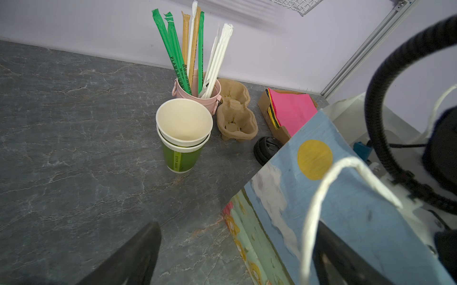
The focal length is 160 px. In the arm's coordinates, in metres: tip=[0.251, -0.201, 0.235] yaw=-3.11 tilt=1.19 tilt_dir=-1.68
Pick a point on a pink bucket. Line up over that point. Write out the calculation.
Pink bucket: pixel (210, 103)
Spot straight below the gripper: (183, 266)
Gap right in the image ~ -0.002 m
Gap up in the image ~ 0.255 m
Image right, in the arm's axes = (cos(yaw), sin(yaw)) = (cos(-3.11), sin(-3.11)) = (-1.000, -0.032)
Image up, in the arm's axes = (-sin(yaw), cos(yaw)) = (0.032, -1.000)
Move = gap right * image right + gap up * image up = -0.002 * (-1.000, -0.032) + 0.255 * (0.032, -1.000) = (0.010, -0.255) m
Target = tip + move = (0.251, -0.201) + (0.010, -0.255) = (0.261, -0.456) m
Length of the move = sqrt(0.010**2 + (-0.255)**2) = 0.255 m
Already lined up (within 0.02 m)? 0.255 >= 0.02, so no
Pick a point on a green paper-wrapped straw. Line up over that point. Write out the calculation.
Green paper-wrapped straw: pixel (202, 14)
Spot straight below the gripper: (183, 266)
Gap right in the image ~ -0.054 m, ignoring height (the point only appears right of the landing spot because of the viewpoint)
Gap up in the image ~ 0.371 m
Image right, in the arm's axes = (cos(yaw), sin(yaw)) = (cos(-3.11), sin(-3.11)) = (-1.000, -0.032)
Image up, in the arm's axes = (-sin(yaw), cos(yaw)) = (0.032, -1.000)
Move = gap right * image right + gap up * image up = -0.054 * (-1.000, -0.032) + 0.371 * (0.032, -1.000) = (0.066, -0.369) m
Target = tip + move = (0.251, -0.201) + (0.066, -0.369) = (0.317, -0.570) m
Length of the move = sqrt(0.066**2 + (-0.369)**2) = 0.375 m
Already lined up (within 0.02 m)? 0.375 >= 0.02, so no
